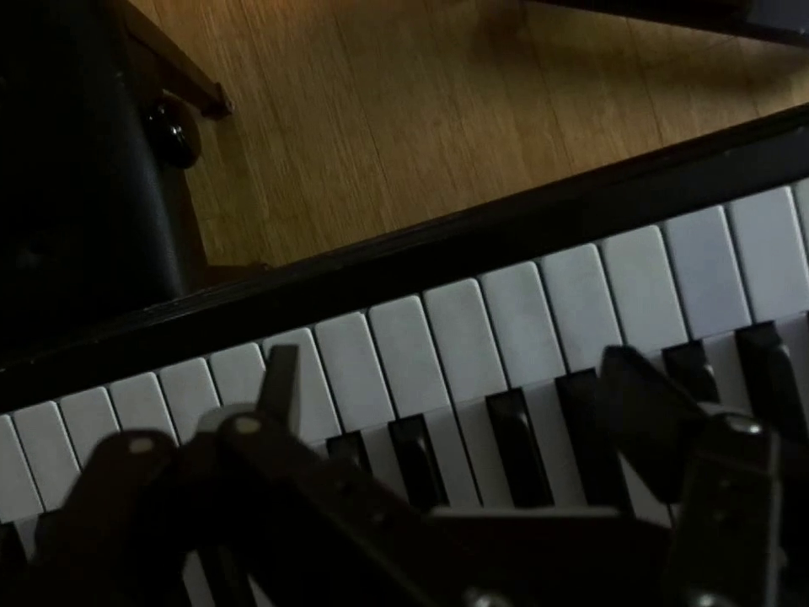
- Does the white key at pixel <699, 234> appear to the left or to the right of the dark black key at pixel <507, 410> in the frame?
A) right
B) left
- A
- The white key at pixel <699, 234> won't move. To reach it, does the dark black key at pixel <507, 410> go up or down in the image?
A) up
B) down
- A
- Is the width of the white key at pixel <699, 234> small enough for fingers that open to 1 centimetre?
A) Yes
B) No
- B
